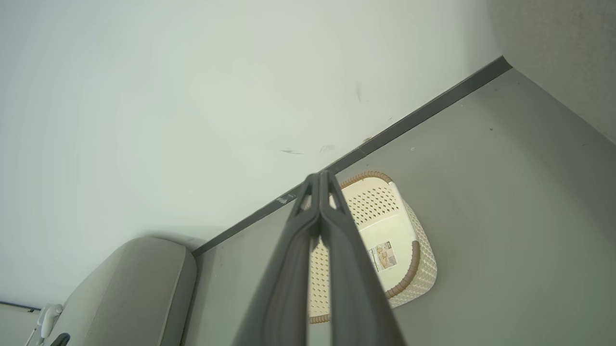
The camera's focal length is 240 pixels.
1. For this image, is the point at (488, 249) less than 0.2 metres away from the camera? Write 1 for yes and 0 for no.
0
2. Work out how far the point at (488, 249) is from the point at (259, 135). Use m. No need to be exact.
0.53
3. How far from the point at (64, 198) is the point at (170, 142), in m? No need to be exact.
0.51
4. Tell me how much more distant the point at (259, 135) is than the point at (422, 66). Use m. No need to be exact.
0.13
